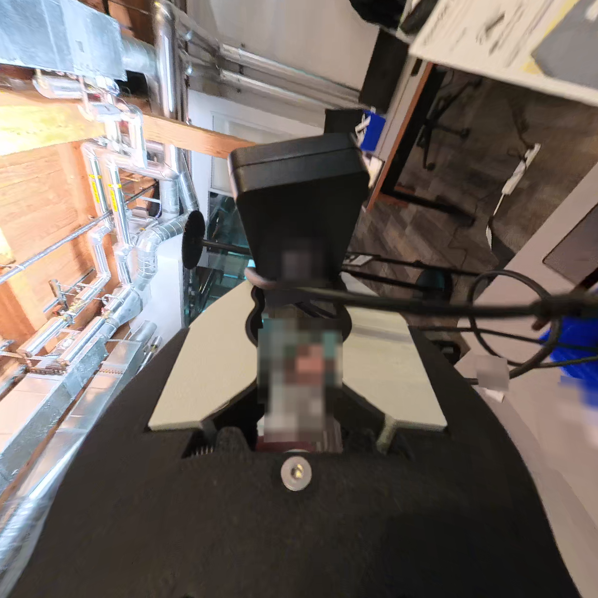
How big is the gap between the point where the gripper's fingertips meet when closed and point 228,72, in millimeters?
4418

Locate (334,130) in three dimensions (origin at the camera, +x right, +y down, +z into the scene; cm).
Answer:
(32.2, -155.2, 230.9)

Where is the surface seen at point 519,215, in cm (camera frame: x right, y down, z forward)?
(128.6, -48.5, 146.6)

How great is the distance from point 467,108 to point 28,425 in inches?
163.82

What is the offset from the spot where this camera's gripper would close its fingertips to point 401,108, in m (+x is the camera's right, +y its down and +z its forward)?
(0.565, -1.043, 1.243)

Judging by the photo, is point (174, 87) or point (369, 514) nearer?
point (369, 514)

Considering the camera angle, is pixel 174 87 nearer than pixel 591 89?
No

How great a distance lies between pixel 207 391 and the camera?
0.069 metres

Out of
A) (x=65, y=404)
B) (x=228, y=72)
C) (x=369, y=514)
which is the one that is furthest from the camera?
(x=228, y=72)

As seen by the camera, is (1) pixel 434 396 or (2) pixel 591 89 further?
(2) pixel 591 89

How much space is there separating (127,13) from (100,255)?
8.336ft

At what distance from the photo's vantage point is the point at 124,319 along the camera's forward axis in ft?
9.456

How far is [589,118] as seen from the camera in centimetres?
121.5

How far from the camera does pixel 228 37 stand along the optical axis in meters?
3.248

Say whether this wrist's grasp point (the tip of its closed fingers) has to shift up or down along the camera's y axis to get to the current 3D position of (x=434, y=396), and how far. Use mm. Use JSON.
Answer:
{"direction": "down", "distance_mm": 37}

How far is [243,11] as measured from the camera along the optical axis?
10.212ft

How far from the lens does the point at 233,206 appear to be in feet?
16.160

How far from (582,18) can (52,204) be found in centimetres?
344.5

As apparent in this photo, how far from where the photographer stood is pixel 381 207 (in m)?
3.350

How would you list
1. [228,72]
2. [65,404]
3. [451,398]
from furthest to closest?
[228,72]
[65,404]
[451,398]

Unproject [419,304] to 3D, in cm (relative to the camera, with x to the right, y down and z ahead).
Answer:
(4.1, 0.2, 8.5)

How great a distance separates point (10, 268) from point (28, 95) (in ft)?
3.713

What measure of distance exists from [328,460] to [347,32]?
4.693m

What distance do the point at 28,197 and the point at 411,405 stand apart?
325.3 centimetres

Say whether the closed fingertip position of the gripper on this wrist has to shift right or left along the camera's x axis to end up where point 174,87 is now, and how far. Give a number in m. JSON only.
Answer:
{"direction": "left", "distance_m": 1.112}

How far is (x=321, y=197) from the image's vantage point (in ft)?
0.256

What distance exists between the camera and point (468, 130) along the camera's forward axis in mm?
1994
